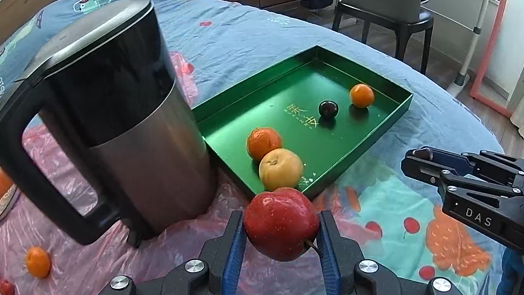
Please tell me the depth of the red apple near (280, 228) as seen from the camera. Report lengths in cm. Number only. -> 10.0
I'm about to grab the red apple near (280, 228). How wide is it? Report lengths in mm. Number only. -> 32
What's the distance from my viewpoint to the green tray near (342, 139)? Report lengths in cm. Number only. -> 35.5
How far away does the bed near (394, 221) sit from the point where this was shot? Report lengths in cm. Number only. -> 26.9
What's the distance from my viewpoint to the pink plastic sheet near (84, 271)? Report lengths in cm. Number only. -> 22.7
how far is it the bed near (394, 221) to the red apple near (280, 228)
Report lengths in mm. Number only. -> 221
